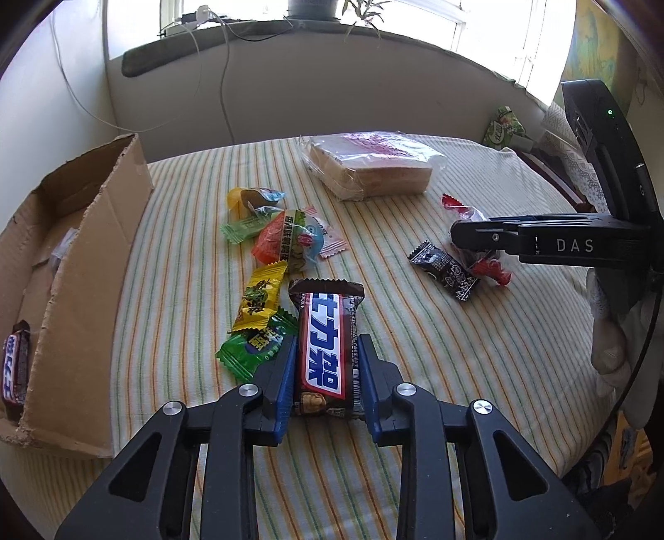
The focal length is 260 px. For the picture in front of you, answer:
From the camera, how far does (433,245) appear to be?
0.180 m

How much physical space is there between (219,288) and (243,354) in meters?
0.051

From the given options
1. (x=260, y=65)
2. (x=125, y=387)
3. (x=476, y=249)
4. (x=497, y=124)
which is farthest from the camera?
(x=497, y=124)

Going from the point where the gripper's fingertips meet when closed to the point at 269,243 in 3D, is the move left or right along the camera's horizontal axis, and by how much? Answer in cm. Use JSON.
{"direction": "left", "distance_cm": 3.5}

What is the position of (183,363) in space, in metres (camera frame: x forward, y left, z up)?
(0.112, 0.074, -0.045)

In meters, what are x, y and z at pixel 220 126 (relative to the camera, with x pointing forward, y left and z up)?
(0.501, 0.258, 0.360)

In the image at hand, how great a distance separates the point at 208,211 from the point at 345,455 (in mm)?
193

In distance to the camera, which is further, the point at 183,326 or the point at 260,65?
the point at 260,65

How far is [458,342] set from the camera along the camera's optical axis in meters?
0.134

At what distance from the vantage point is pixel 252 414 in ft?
0.224

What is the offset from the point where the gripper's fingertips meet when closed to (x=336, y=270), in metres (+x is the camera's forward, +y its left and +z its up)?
(0.032, -0.006, 0.039)

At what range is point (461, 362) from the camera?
0.415 ft

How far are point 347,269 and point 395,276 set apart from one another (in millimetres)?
32

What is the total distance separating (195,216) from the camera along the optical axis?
18.3 centimetres

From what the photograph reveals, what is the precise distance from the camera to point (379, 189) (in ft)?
0.656

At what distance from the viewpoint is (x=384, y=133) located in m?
0.234

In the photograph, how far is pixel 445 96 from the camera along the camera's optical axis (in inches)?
22.72

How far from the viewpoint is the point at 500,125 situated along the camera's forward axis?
0.635 m

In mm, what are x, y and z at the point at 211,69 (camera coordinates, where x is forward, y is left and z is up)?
(383, 256, 455)

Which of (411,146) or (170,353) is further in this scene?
(411,146)

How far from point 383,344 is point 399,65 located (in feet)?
2.313

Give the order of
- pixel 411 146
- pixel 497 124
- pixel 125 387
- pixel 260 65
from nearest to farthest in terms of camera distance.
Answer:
pixel 125 387
pixel 411 146
pixel 260 65
pixel 497 124

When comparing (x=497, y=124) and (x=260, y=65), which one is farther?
(x=497, y=124)

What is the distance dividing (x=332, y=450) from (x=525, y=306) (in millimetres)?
170

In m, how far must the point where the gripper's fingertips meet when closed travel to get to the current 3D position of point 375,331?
0.028

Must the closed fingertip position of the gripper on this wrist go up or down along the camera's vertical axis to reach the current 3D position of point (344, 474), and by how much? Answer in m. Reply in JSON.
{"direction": "down", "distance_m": 0.053}

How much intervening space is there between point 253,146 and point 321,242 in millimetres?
183
